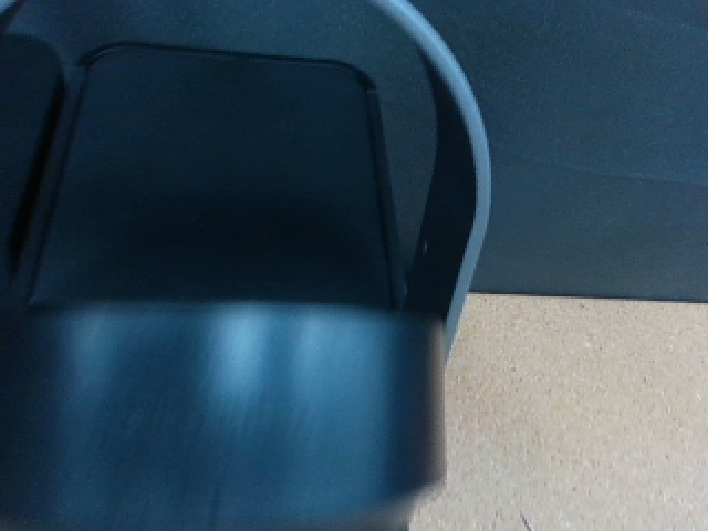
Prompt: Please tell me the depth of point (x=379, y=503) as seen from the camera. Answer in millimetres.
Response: Roughly 117 millimetres.

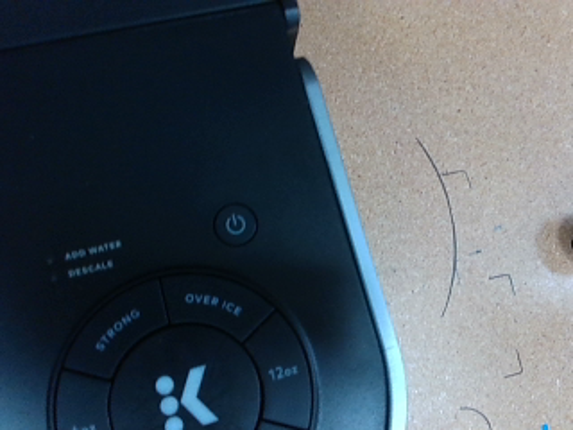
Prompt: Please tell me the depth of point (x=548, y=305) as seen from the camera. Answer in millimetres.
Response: Roughly 480 millimetres.

